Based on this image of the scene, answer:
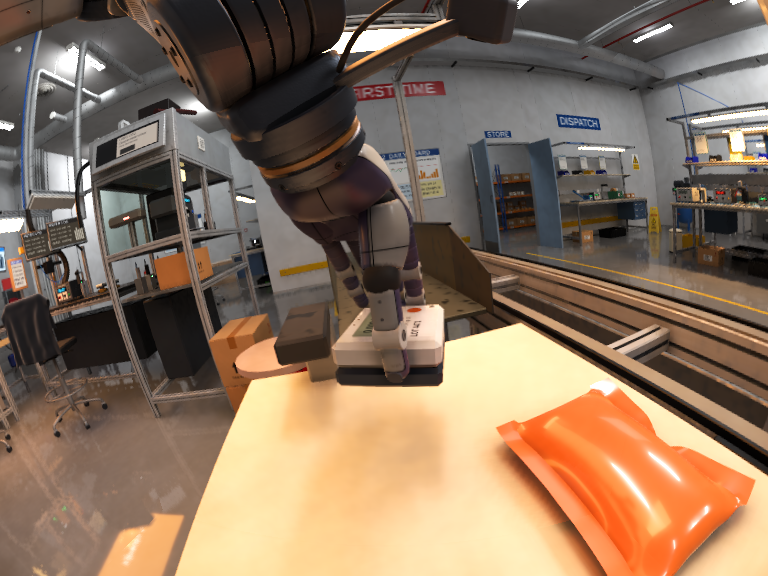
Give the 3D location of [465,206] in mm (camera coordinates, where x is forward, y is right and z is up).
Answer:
(5804, 1506, 1506)

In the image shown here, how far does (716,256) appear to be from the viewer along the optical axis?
2.736 meters

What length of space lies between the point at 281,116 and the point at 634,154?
947.3 cm

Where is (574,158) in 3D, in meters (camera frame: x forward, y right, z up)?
(5.827, 4.082, 2.775)

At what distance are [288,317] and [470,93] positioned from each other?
21.369 feet

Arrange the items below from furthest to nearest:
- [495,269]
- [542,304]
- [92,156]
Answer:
[92,156]
[495,269]
[542,304]

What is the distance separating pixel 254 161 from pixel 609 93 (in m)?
9.314

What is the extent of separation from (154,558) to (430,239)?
1.570 metres

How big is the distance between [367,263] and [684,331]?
1.800 ft

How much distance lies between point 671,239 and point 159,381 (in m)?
7.038

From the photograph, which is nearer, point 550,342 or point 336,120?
point 336,120

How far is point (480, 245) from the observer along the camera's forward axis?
5.998 metres

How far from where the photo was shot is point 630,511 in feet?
0.359

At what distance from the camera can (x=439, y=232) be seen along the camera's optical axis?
28.76 inches

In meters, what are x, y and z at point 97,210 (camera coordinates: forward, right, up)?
(1.507, -1.854, 0.502)

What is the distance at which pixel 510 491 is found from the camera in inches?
7.01

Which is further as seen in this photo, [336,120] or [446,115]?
[446,115]

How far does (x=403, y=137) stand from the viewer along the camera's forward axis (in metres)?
2.056

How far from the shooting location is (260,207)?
5.251 metres

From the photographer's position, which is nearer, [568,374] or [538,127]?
[568,374]

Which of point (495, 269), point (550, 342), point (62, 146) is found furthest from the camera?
point (62, 146)

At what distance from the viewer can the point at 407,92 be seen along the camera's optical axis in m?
5.208

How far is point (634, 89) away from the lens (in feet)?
18.655
